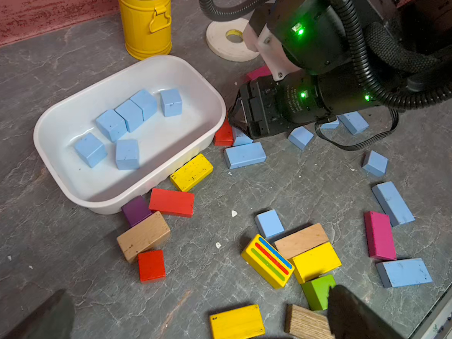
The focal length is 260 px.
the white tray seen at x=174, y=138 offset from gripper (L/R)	left 42 millimeters
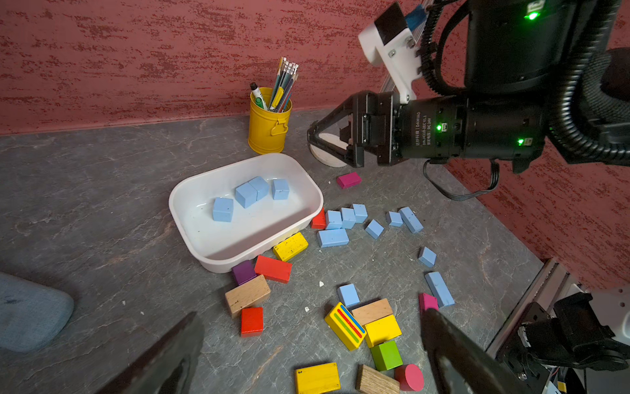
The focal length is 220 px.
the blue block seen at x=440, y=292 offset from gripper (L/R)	right 252 millimeters
